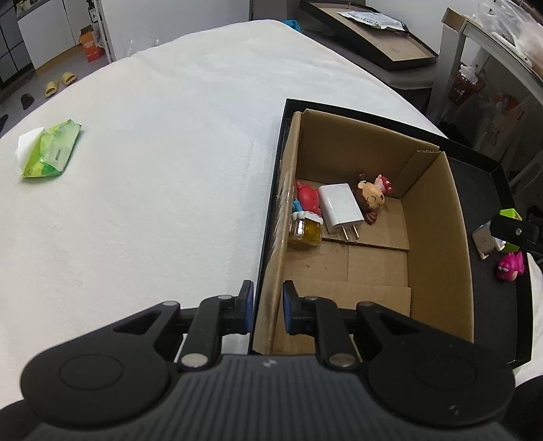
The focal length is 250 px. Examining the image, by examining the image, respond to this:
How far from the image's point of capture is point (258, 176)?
0.928 feet

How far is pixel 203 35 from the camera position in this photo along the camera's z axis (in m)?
0.474

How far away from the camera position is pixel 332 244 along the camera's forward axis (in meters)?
0.247

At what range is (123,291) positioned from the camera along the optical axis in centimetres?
21.3

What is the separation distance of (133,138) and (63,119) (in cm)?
21.7

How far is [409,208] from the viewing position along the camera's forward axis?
0.252 meters

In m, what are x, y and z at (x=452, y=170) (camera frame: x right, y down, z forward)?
(0.294, -0.089, 0.318)

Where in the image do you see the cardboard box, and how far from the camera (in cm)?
[437,237], 19.6 cm

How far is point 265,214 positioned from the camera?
26.1 cm

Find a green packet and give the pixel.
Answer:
(51,149)

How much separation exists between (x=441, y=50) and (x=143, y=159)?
22.55 inches

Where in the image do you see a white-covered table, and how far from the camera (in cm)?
[152,152], 29.4 cm

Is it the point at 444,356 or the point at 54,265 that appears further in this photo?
the point at 54,265

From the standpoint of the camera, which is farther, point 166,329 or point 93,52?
point 93,52

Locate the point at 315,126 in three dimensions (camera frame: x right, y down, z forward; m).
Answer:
(0.042, -0.089, 0.210)

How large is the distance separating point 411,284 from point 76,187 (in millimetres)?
423

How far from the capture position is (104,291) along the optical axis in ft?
0.690

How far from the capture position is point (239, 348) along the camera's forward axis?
0.200 meters

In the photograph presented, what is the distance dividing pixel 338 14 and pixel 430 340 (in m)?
0.875
